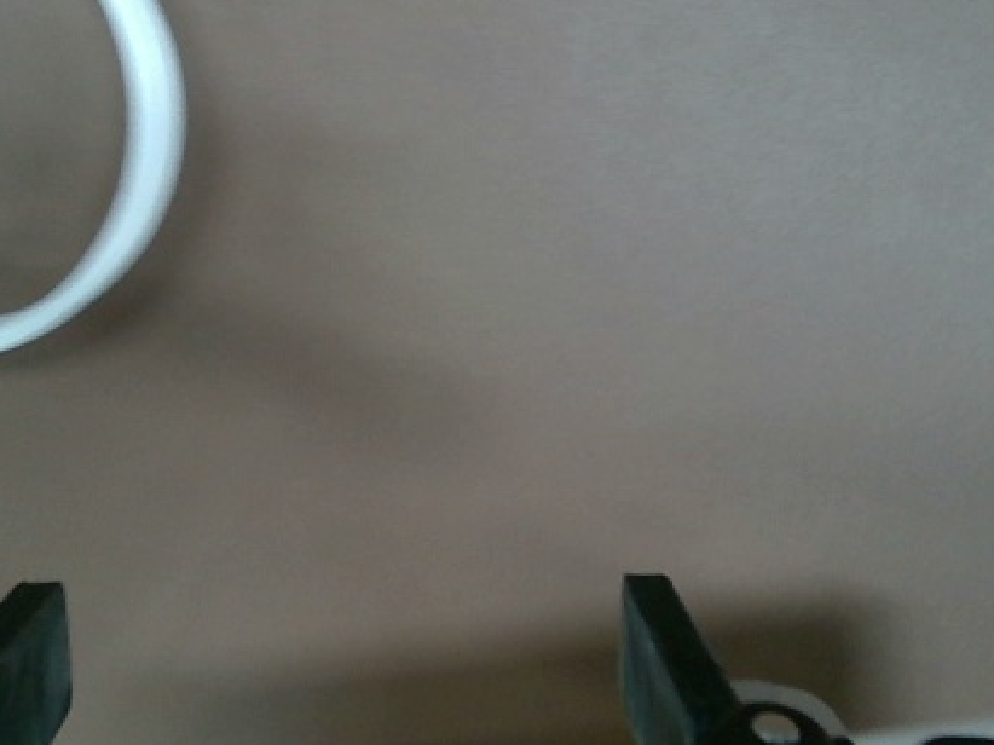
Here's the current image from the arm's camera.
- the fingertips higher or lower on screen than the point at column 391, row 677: Higher
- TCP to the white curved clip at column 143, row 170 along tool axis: 13.0 cm
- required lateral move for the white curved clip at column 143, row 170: Left
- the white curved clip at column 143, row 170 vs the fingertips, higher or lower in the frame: Higher
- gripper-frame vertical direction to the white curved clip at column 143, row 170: Up
